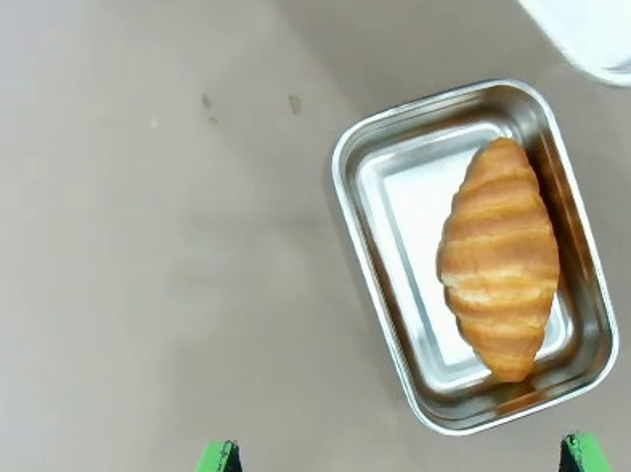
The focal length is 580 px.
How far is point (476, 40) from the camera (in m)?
0.350
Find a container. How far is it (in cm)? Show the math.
Pixel: (402, 159)
Edges: (427, 98), (528, 413)
Size in the image = sqrt((528 - 427)^2 + (413 - 98)^2) = 331 px
Real size ≈ 19.0 cm
Depth = focal length * real size / size in the image = 580 * 19.0 / 331 = 33.3 cm
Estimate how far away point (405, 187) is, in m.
0.358
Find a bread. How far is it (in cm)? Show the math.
Pixel: (498, 260)
Edges: (470, 165), (530, 370)
Size in the image = sqrt((530 - 470)^2 + (370 - 165)^2) = 214 px
Real size ≈ 12.9 cm
Depth = focal length * real size / size in the image = 580 * 12.9 / 214 = 35.0 cm
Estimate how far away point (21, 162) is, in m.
0.350
